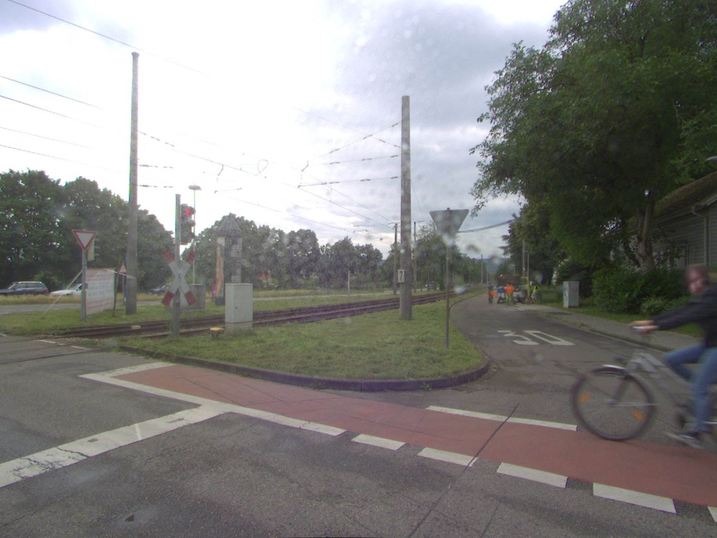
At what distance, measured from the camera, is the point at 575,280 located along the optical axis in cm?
3117

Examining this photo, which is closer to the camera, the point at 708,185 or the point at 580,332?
the point at 580,332

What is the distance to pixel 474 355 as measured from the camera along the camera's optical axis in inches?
358

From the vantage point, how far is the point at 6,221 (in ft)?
143

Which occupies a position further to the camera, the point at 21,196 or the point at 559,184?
the point at 21,196

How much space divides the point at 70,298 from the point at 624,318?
33247 millimetres

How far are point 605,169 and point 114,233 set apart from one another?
5405 centimetres

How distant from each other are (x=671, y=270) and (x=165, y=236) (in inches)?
2182

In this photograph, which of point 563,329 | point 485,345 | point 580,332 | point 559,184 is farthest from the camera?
point 559,184

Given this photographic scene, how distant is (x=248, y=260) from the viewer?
2831 inches

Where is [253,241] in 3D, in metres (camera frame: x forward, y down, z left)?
(73.32, -4.38, 17.77)

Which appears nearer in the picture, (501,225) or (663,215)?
(663,215)

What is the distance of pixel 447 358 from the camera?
8.62 m

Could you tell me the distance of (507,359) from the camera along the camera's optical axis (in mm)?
9830

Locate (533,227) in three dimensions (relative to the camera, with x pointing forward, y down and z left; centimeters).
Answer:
(4344, -385, -1669)

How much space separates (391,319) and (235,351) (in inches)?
411

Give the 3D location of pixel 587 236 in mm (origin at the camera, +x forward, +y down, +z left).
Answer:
(22397, -1518, -11233)

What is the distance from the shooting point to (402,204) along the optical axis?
1825 cm

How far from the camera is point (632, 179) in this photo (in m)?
19.4

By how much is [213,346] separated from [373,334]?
4780mm

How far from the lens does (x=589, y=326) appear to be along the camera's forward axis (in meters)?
16.9

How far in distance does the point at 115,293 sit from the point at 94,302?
257cm

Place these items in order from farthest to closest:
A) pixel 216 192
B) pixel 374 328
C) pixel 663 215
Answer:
pixel 663 215
pixel 216 192
pixel 374 328
